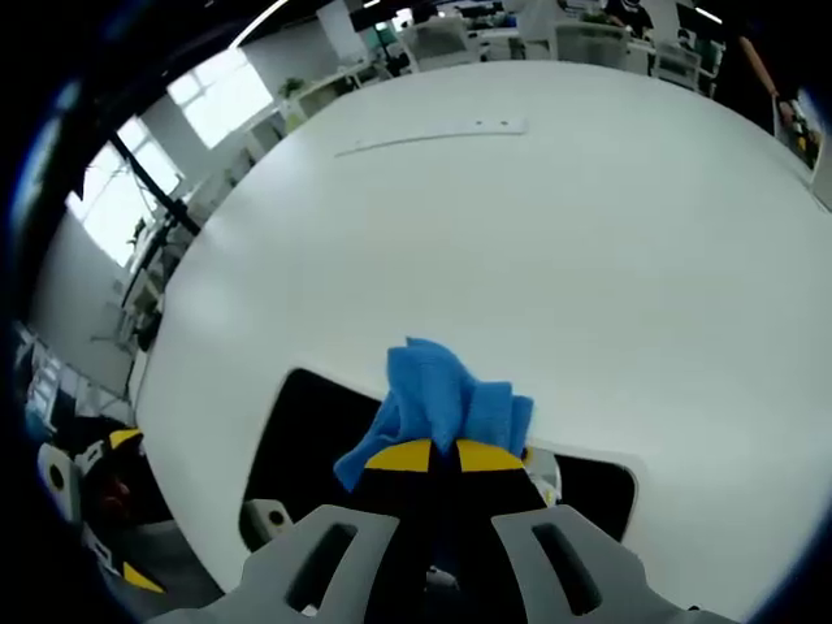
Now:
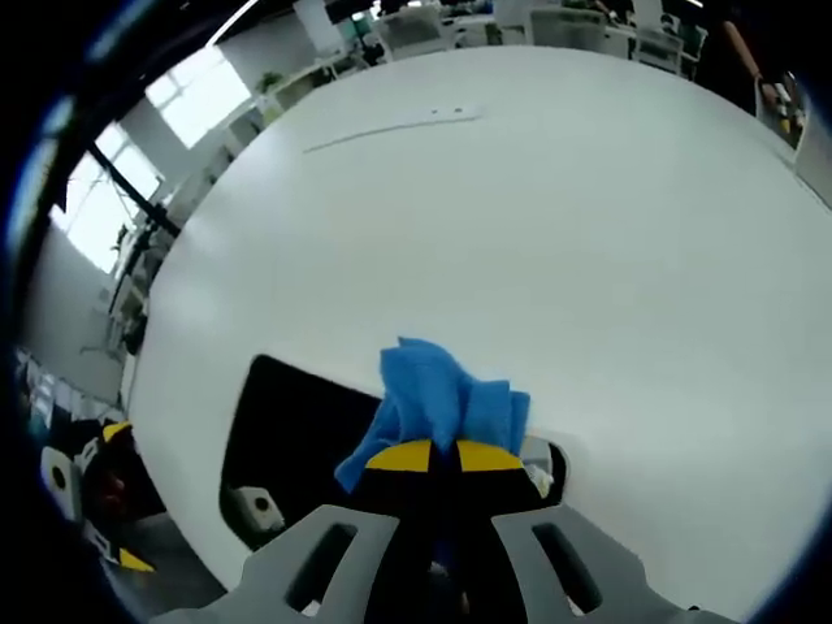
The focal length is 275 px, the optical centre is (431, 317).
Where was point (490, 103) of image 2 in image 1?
[518, 117]
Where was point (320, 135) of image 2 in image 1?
[345, 142]
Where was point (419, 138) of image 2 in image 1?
[449, 148]
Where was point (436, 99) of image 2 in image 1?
[463, 111]
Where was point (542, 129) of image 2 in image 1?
[571, 144]
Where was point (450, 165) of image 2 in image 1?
[484, 176]
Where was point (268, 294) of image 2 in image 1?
[292, 297]
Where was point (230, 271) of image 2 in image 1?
[250, 272]
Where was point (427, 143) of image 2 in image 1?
[458, 153]
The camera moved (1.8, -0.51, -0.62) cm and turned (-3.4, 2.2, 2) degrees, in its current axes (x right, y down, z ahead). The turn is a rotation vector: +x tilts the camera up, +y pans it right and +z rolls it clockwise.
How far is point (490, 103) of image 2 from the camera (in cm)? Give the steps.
Same point in image 1: (518, 117)
Lens distortion: too large to triangulate
Depth by eye ≈ 27.9 cm
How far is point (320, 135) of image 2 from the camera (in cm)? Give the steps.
Same point in image 1: (345, 142)
Lens distortion: too large to triangulate
Depth by eye ≈ 37.4 cm
